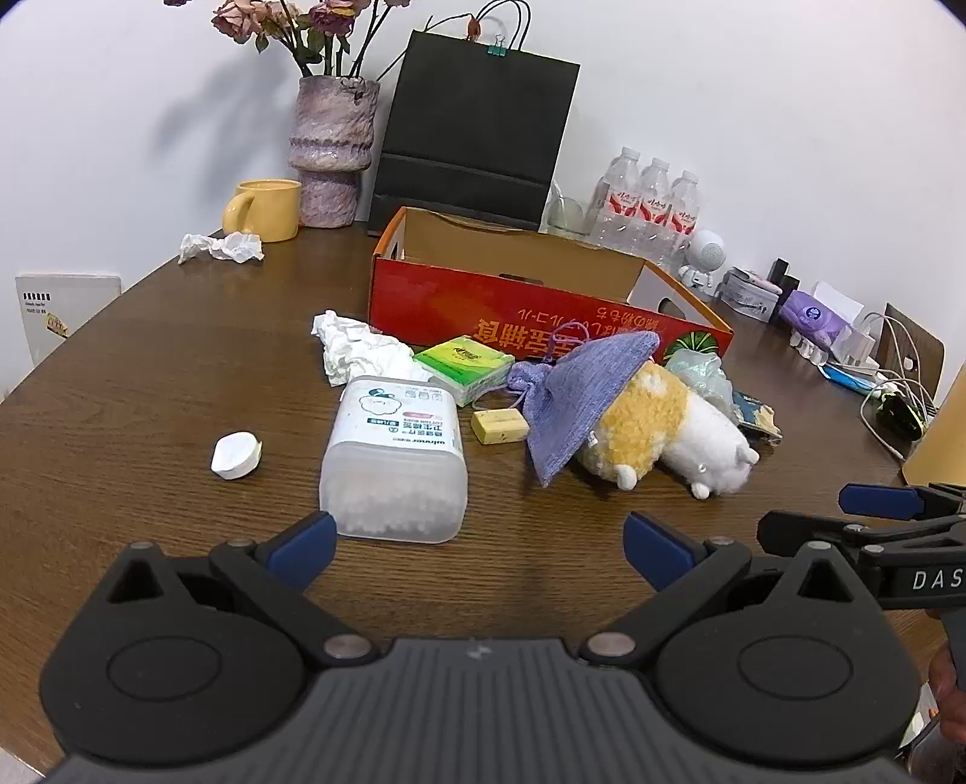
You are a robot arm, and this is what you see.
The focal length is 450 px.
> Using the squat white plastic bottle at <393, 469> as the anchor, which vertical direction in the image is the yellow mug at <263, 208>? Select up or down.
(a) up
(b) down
a
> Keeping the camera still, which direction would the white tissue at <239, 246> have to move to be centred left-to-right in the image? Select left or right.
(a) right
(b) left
a
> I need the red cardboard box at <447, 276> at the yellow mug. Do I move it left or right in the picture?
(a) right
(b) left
b
